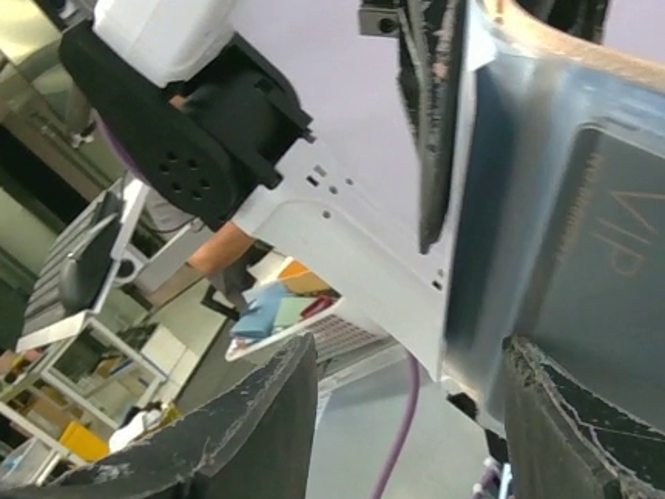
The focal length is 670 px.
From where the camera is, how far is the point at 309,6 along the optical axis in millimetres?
690

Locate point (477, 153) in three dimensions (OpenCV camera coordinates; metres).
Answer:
(0.030, -0.019, 0.133)

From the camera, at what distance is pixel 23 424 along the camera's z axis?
353.4cm

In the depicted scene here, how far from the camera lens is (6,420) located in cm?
350.1

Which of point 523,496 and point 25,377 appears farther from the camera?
point 25,377

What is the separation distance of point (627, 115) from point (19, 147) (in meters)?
5.292

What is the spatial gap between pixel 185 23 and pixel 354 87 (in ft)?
1.294

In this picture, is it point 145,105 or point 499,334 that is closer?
point 499,334

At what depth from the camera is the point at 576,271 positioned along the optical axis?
0.388ft

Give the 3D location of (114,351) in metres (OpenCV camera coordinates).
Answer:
(-1.407, 0.673, 4.563)

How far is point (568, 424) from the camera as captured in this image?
8.9 cm

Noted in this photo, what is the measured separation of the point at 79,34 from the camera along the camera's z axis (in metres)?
0.374

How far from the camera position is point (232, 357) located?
3.549ft

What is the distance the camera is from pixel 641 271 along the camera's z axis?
0.353 ft

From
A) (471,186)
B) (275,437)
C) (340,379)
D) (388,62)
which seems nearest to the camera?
(275,437)

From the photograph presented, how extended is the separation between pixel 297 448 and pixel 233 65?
34.1cm

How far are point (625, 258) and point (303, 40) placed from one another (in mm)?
651

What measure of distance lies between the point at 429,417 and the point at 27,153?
4784 mm

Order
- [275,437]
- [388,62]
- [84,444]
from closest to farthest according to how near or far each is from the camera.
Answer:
[275,437]
[388,62]
[84,444]

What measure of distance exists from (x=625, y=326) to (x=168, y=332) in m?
4.767

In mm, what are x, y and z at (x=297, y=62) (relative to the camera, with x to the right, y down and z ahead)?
(-35, -200, 734)

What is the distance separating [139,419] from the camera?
351.6 cm

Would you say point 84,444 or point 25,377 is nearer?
point 84,444
